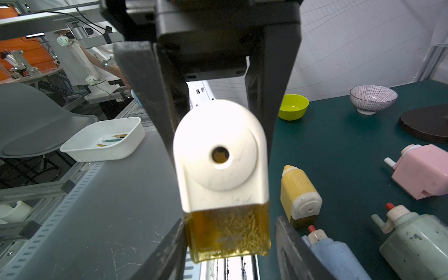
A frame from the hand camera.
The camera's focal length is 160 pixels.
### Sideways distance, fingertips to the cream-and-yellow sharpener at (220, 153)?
0.5 centimeters left

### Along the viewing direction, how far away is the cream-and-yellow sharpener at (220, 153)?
7.4 centimeters

